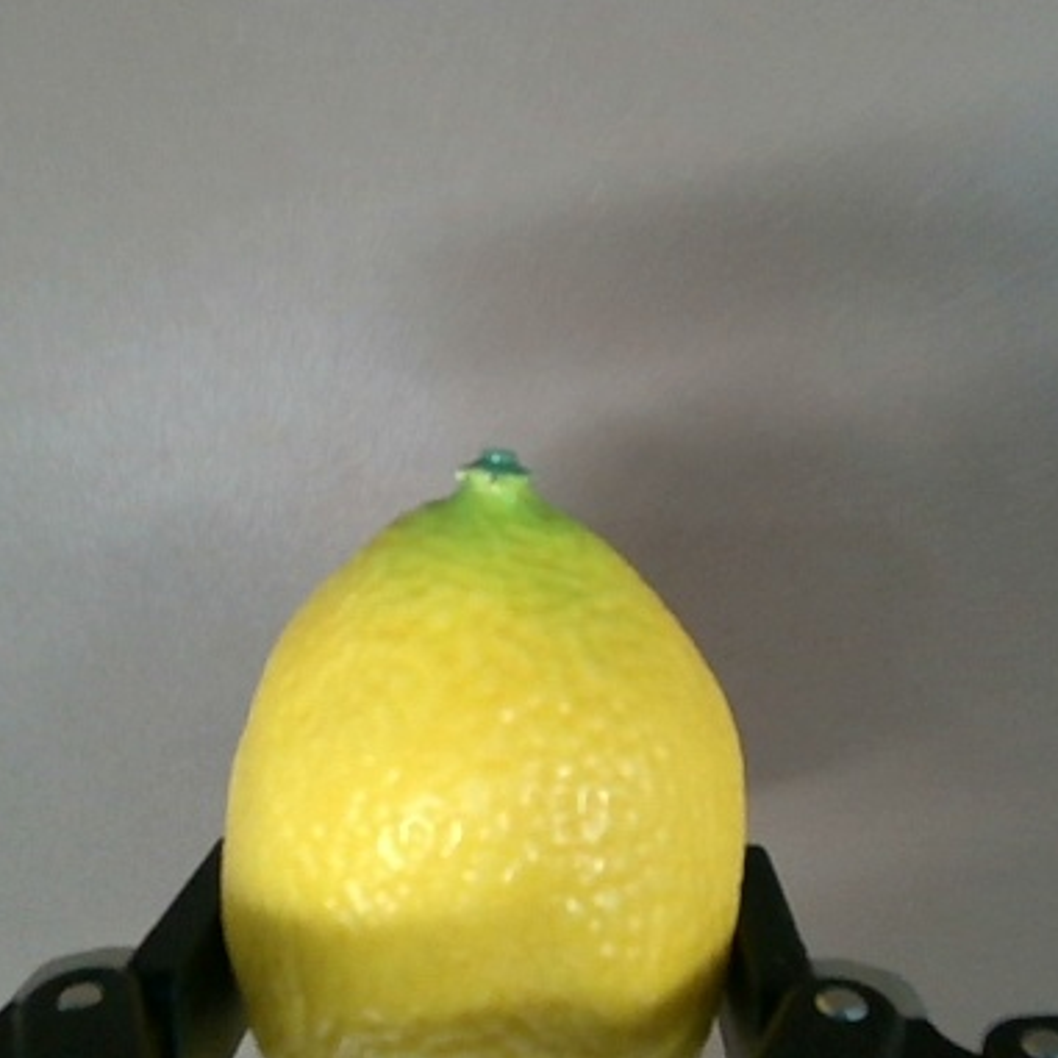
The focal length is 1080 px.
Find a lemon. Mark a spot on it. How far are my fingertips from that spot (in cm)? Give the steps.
Where the fingertips would meet: pixel (490, 921), depth ≈ 16.4 cm
Lemon: pixel (484, 834), depth ≈ 10.9 cm
Ahead = object depth - fingertip depth = 10.9 - 16.4 = -5.5 cm
Right of the fingertips ≈ 0.3 cm
Down from the fingertips ≈ -3.0 cm
Total distance = √(ahead² + right² + down²) = √((-5.5)² + 0.3² + (-3.0)²) = 6.3 cm
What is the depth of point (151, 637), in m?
0.225
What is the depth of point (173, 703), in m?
0.227
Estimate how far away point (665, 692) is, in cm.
12.2
